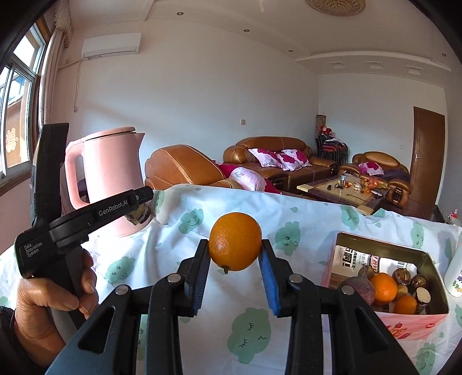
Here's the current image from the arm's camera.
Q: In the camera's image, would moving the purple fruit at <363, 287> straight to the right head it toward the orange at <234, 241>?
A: no
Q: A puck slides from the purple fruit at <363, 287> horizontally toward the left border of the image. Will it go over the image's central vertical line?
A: yes
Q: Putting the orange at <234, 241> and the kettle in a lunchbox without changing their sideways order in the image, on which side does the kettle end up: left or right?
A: left
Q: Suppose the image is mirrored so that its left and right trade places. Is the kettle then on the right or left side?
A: right
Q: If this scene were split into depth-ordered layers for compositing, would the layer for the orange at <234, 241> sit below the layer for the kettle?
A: no
